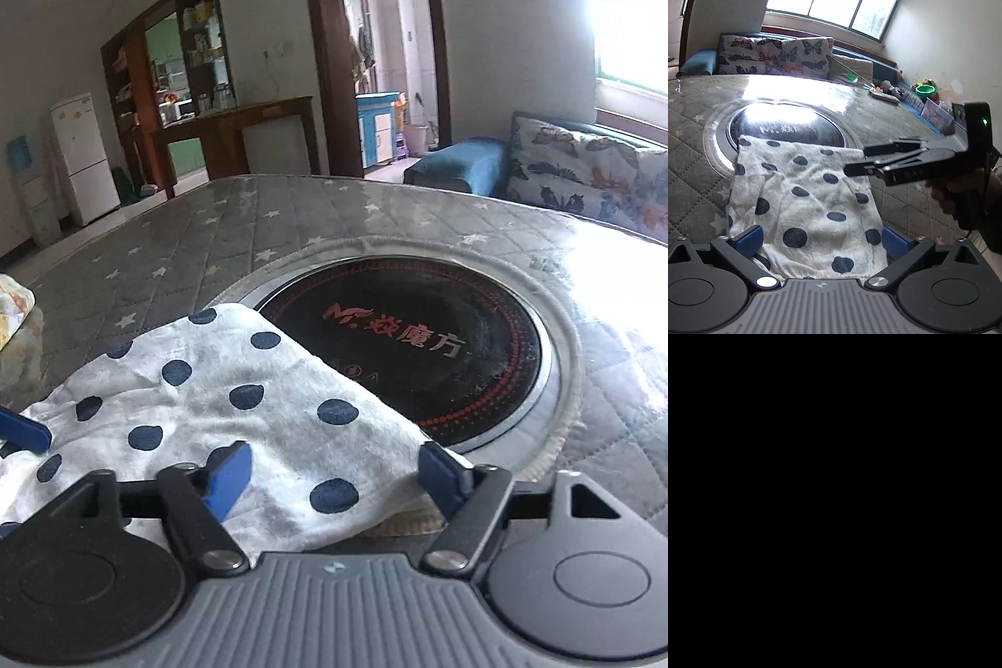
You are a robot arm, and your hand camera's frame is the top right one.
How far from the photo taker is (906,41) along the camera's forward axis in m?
2.285

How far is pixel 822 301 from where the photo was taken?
0.048 metres

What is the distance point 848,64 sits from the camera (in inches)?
74.48

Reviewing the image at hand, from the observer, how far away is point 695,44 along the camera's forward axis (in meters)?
1.168

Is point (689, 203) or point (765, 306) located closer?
point (765, 306)

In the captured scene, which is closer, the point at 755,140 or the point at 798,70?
the point at 755,140

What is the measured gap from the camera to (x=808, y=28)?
80.51 inches

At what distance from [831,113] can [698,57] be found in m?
1.192

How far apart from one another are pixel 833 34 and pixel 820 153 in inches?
106.44

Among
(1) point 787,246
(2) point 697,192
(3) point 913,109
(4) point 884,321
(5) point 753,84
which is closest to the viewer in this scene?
(4) point 884,321

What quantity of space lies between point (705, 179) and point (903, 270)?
231 millimetres

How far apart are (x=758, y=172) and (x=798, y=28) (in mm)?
2596

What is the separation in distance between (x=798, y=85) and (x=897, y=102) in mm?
449

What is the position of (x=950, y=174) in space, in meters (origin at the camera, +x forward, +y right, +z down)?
(0.169, 0.118, 0.006)

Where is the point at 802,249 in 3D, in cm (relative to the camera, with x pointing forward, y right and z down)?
(15.0, -2.7, 7.0)

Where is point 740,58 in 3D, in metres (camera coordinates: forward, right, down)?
(1.301, -0.786, -0.949)

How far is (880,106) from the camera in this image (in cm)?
64.5

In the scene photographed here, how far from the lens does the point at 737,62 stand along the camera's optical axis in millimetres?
1293

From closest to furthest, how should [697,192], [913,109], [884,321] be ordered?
[884,321] → [697,192] → [913,109]

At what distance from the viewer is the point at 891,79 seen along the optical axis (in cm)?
227.5

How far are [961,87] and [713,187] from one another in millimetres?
2466

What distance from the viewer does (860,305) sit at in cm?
4.7
